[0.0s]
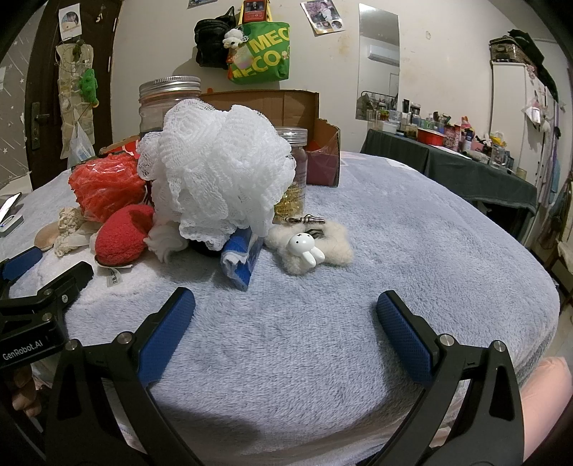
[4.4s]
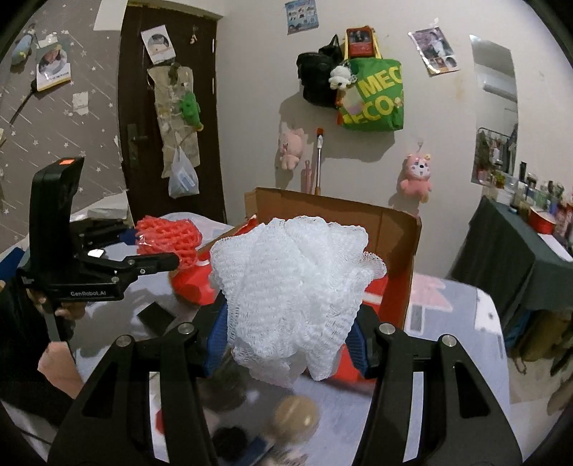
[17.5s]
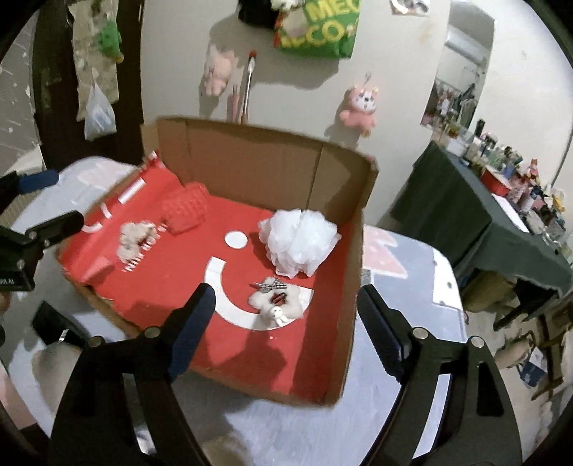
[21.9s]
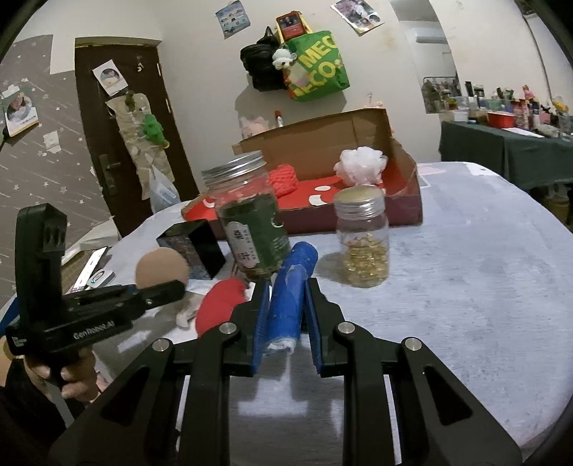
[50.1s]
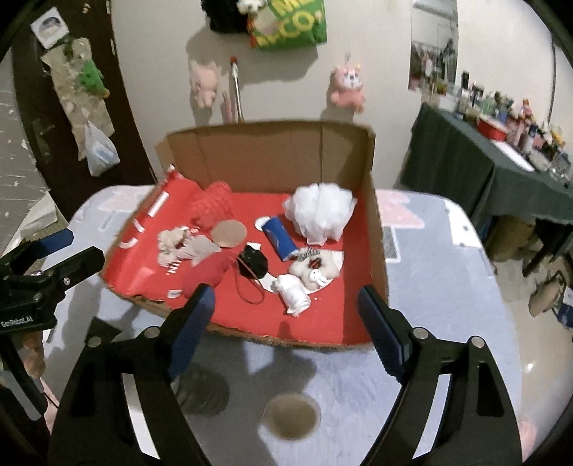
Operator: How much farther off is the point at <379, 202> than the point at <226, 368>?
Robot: 168 mm
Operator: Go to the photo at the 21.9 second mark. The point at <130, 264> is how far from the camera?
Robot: 369 mm
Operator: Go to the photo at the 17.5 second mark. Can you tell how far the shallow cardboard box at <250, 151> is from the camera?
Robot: 301 mm
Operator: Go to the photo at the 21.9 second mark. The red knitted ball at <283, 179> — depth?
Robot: 439 mm
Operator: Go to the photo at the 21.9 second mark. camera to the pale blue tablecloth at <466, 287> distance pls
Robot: 130 mm
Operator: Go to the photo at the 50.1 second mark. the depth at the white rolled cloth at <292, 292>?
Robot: 238 mm
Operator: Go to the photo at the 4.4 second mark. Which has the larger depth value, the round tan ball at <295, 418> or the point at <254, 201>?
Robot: the point at <254, 201>
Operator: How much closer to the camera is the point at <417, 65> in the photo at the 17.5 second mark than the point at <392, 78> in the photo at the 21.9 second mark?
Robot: 253 mm
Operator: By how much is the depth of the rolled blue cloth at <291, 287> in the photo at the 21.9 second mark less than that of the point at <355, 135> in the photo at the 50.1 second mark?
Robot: 178 mm
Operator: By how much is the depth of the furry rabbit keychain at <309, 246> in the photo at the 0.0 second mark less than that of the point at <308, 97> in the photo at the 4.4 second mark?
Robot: 905 mm
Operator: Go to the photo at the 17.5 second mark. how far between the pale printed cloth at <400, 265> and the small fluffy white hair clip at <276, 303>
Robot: 213 mm
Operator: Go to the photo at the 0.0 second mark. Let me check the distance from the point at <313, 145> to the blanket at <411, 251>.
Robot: 328 mm
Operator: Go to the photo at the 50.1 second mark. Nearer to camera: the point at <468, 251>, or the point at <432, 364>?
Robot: the point at <432, 364>
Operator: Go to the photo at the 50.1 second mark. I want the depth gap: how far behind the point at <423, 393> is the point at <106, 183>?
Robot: 1000 mm
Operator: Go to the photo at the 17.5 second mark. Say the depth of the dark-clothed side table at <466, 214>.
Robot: 573 mm
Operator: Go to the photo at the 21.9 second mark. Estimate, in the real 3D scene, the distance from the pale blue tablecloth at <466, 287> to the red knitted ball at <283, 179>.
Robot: 373 mm
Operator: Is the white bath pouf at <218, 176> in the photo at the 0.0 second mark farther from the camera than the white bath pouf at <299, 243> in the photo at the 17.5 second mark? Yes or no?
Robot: no
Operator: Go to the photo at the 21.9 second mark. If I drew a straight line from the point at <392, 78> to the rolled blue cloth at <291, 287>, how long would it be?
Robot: 1370 mm
